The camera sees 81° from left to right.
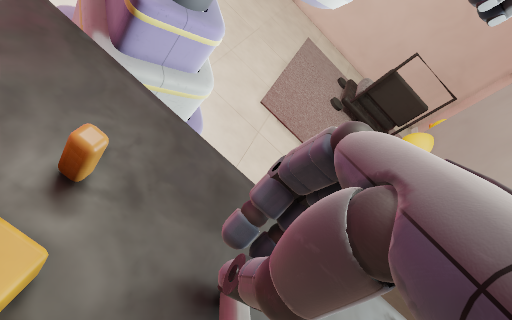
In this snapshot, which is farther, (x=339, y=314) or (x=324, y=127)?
(x=324, y=127)

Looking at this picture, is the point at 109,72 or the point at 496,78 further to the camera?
the point at 496,78

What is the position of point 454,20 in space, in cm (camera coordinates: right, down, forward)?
(185.7, -130.5, 280.7)

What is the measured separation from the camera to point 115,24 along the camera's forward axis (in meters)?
0.54

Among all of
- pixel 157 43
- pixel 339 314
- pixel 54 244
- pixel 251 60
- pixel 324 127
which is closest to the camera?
pixel 54 244

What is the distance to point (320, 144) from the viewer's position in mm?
120

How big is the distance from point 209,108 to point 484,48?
285.9 cm

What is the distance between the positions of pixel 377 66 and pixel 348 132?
3559mm

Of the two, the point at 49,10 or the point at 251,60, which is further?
the point at 251,60

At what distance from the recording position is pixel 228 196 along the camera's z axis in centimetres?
21.4

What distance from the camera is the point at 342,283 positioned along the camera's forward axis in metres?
0.07

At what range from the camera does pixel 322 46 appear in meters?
3.06

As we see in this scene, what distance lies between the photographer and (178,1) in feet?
1.72

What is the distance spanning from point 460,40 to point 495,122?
1760mm

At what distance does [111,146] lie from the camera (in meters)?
0.18

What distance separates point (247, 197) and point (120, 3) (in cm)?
47.5

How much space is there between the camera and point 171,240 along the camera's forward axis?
0.17m

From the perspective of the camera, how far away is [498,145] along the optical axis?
1455 millimetres

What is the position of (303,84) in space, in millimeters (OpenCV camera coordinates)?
(368, -584, 2321)

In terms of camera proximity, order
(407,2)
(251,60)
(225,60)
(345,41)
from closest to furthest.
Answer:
(225,60), (251,60), (407,2), (345,41)

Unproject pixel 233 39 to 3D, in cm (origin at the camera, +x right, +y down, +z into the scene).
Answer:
(-15.2, -81.7, 203.3)

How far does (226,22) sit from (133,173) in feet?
7.03

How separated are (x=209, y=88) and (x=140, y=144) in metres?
0.50
